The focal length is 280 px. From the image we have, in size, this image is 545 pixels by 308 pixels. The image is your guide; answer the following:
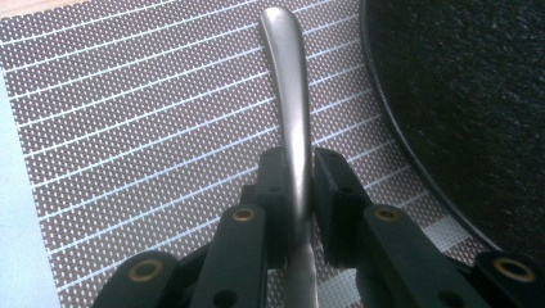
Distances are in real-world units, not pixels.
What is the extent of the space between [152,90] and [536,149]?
0.16 m

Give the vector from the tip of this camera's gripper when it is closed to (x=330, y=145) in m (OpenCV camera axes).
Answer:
(0.014, -0.011, 0.001)

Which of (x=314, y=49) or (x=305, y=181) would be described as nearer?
(x=305, y=181)

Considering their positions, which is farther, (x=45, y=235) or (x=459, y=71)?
(x=459, y=71)

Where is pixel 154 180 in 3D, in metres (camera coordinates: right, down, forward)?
(-0.045, 0.010, 0.107)

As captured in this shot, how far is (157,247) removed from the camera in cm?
10.1

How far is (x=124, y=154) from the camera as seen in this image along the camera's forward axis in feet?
0.35

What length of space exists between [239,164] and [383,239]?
65 mm

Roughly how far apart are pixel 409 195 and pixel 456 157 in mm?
24

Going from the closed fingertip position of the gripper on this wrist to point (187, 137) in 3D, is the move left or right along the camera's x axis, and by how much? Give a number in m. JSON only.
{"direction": "left", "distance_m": 0.044}

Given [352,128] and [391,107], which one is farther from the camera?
[352,128]

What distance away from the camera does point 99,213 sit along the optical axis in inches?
4.02

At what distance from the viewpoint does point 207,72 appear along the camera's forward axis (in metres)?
0.12

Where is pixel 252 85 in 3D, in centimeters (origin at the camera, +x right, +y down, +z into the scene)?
(-0.9, -3.0, 12.1)

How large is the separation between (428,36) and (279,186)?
9.8 centimetres

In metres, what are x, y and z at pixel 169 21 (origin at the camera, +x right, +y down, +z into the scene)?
(-0.046, -0.060, 0.124)

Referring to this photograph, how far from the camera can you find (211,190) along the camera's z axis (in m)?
0.11

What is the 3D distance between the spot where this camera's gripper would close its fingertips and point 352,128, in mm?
32

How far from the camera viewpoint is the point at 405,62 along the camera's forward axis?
11.0 centimetres

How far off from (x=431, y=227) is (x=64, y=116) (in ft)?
0.50

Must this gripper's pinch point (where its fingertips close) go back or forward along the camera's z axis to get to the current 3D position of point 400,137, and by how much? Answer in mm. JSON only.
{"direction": "back", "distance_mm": 17}

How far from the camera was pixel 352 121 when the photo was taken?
0.12 metres

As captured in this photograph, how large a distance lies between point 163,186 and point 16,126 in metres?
0.06

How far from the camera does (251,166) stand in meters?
0.11

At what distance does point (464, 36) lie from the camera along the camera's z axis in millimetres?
125
